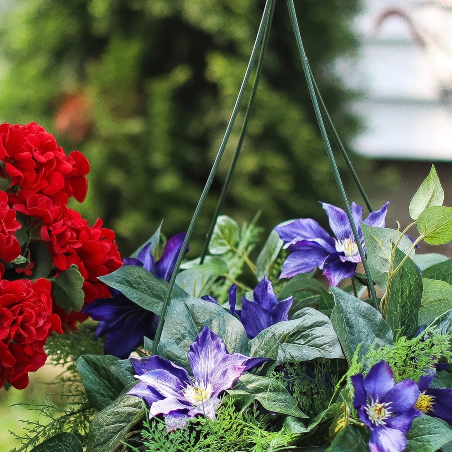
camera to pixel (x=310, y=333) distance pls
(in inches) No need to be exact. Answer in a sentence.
From the lens, pixel (x=310, y=333) is about 37 inches away.

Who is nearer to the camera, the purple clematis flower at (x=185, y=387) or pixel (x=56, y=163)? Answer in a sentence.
Between the purple clematis flower at (x=185, y=387) and pixel (x=56, y=163), the one that comes first in depth is the purple clematis flower at (x=185, y=387).

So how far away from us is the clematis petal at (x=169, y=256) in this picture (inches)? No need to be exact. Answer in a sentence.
Along the camera's viewing axis, the clematis petal at (x=169, y=256) is 43 inches out.

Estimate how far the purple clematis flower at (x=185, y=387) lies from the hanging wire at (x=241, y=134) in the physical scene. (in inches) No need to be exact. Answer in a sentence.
The straight-line distance between the hanging wire at (x=241, y=134) and the purple clematis flower at (x=185, y=387) is 14 inches.

